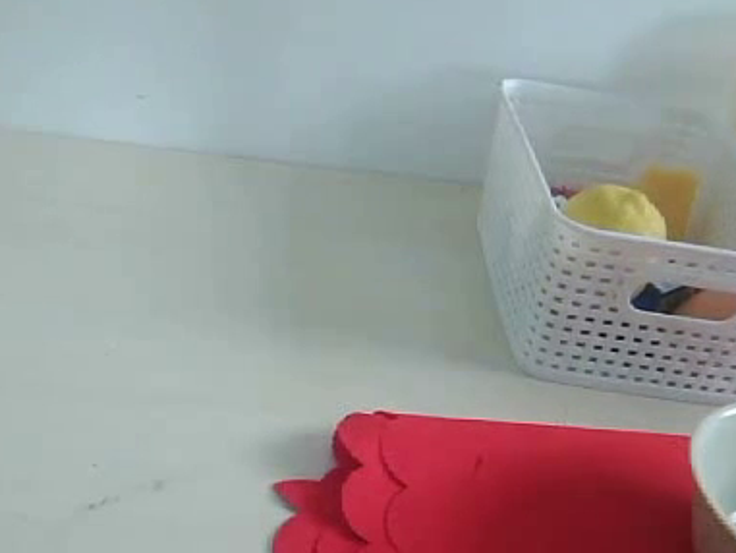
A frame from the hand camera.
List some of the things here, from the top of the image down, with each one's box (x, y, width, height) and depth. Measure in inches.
1. orange sponge: [637, 166, 62, 74]; 22.3 in
2. yellow toy: [564, 184, 104, 56]; 17.6 in

